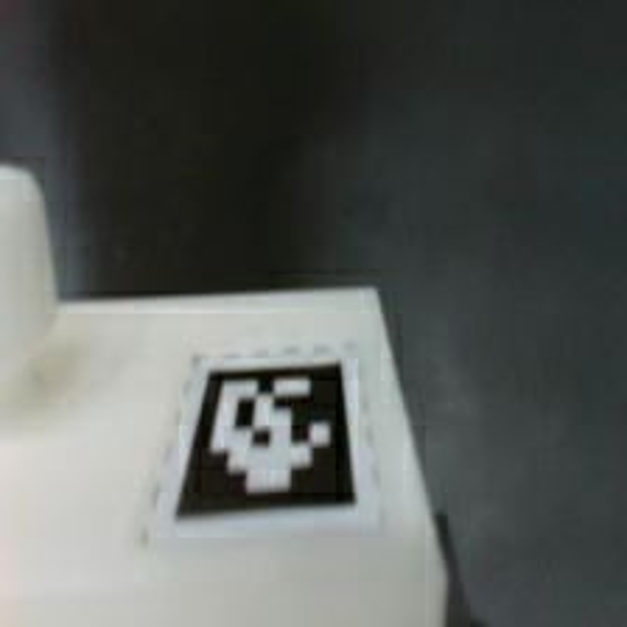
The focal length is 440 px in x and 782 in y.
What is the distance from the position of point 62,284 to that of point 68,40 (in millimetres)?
39

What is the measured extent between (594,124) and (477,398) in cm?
5.6

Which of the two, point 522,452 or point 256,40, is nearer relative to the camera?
point 256,40

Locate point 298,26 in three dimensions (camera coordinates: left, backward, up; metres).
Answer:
(0.005, -0.118, 0.042)

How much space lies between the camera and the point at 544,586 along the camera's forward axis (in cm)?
16.2

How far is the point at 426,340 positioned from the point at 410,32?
0.171ft

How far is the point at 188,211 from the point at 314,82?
0.136 feet

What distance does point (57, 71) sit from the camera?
0.117m

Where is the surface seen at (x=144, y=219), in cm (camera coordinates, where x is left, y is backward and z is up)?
(5.0, -12.7, 1.4)

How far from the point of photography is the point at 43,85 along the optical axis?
11.8cm

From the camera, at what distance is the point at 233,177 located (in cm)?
12.5

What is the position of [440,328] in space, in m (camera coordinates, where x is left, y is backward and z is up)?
(-0.038, -0.138, -0.004)

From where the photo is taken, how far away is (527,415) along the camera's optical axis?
14.7 centimetres

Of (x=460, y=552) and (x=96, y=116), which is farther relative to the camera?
(x=460, y=552)

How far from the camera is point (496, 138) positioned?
0.414 ft

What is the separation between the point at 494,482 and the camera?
0.152 metres

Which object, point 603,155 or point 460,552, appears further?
point 460,552

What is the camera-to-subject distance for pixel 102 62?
0.117 metres

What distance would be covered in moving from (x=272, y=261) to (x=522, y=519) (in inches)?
3.98

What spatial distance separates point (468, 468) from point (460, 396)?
0.017m

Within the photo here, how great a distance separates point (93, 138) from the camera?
4.78 inches
